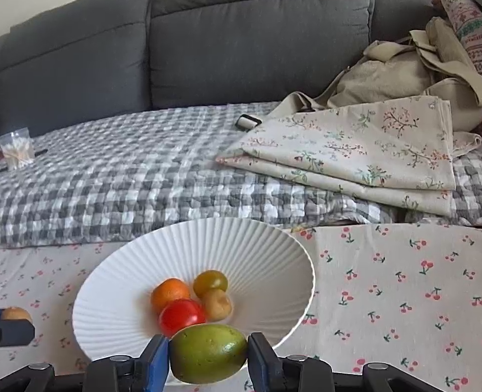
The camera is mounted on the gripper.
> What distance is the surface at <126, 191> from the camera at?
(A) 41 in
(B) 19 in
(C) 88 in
(B)
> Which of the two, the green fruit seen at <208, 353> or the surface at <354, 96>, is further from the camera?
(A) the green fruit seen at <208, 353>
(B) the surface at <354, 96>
(B)
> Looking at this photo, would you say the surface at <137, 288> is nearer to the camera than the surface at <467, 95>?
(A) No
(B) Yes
(B)
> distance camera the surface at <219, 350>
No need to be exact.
5 in
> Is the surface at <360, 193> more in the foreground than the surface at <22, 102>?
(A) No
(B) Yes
(B)
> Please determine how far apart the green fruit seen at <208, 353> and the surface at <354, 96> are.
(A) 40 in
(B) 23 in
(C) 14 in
(B)
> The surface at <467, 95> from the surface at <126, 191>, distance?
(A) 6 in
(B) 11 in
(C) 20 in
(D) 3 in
(C)
